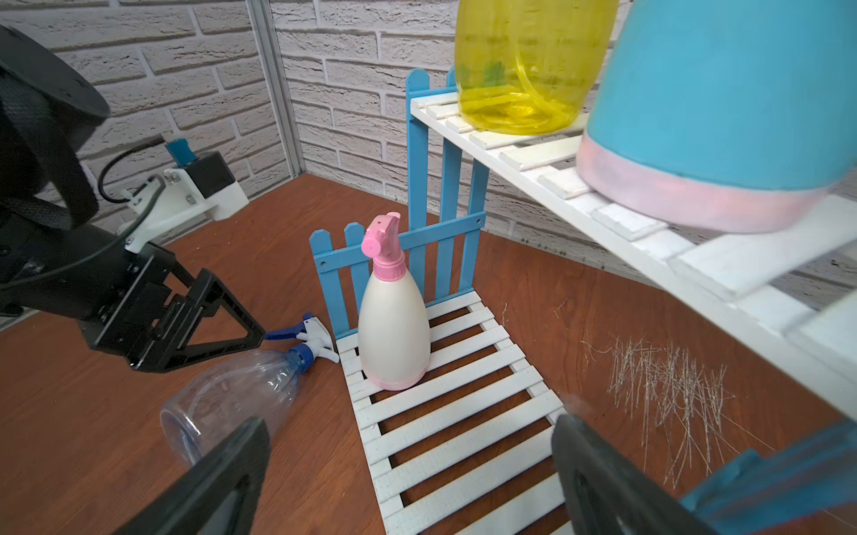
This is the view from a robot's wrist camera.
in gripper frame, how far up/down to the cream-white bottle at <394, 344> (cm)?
Move the gripper 12.5 centimeters down.
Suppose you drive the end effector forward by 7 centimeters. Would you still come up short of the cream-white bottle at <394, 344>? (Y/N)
Y
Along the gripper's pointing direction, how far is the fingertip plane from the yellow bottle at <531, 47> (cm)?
12.8 centimeters.
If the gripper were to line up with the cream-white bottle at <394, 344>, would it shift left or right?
Hmm, left.
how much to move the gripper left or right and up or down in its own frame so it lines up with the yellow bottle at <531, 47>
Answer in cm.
Go 6.1 centimeters to the right and 11.2 centimeters up.
